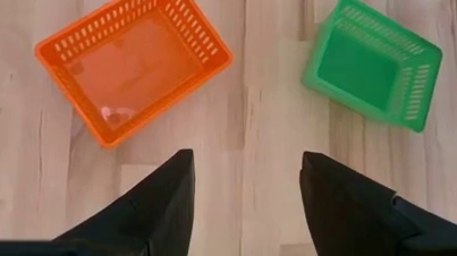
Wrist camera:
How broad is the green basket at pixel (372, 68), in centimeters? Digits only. 15.0
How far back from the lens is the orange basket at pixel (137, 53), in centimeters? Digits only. 39.8
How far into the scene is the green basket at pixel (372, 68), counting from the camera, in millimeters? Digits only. 479
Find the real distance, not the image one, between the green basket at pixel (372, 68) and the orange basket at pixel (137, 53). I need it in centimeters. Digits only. 29.9
